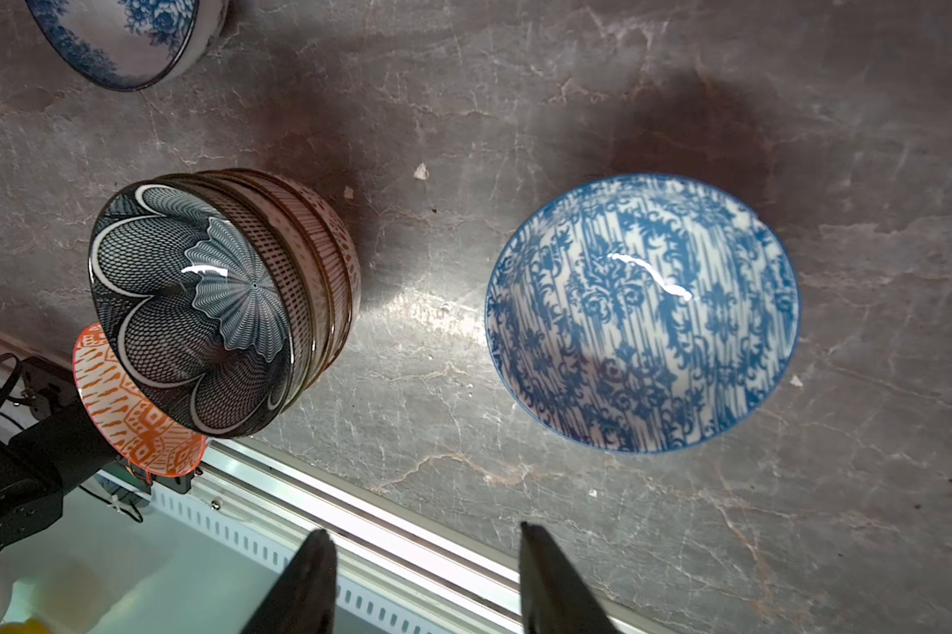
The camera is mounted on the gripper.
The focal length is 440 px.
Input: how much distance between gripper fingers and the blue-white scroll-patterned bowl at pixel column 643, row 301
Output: 0.178 metres.
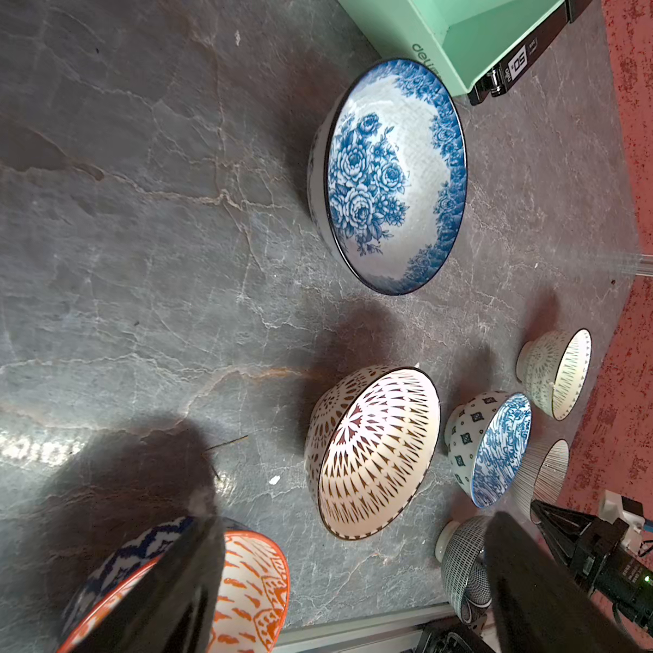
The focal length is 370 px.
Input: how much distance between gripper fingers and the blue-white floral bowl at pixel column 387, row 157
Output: 0.221 metres.
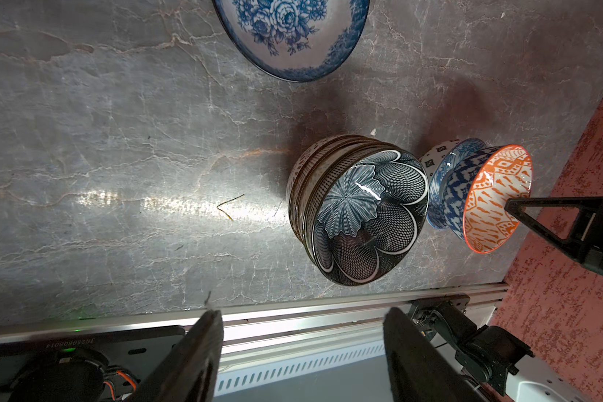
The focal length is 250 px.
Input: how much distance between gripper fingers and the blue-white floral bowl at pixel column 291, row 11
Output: 0.220 metres.
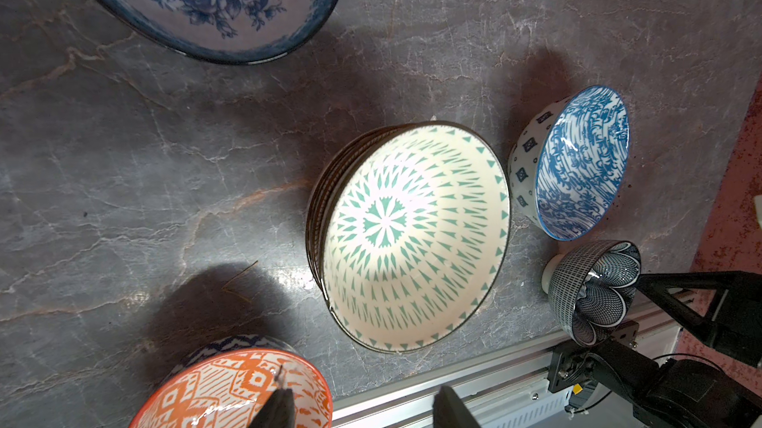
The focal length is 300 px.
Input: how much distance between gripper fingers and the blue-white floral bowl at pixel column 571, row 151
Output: 0.310 metres.
